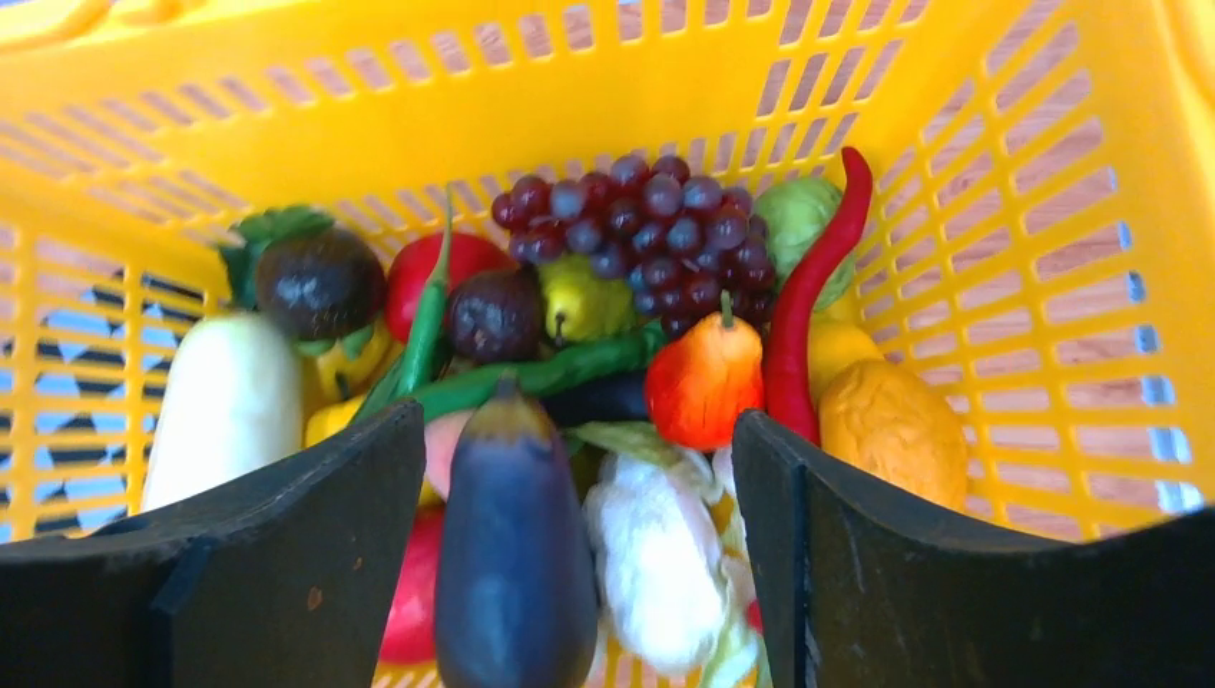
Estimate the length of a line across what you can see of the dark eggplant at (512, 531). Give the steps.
Real span ≈ 6.1 cm
Opposite edges: (444, 531), (586, 531)
Span in pixels = 586 - 444 = 142 px
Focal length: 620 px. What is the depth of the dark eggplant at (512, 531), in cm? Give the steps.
Depth = focal length · real span / span in pixels = 620 · 6.1 / 142 = 26.6 cm
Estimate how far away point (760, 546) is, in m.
0.120
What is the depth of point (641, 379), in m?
0.325
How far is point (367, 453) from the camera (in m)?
0.113
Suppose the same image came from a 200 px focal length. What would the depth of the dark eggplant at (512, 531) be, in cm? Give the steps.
Depth = focal length · real span / span in pixels = 200 · 6.1 / 142 = 8.6 cm
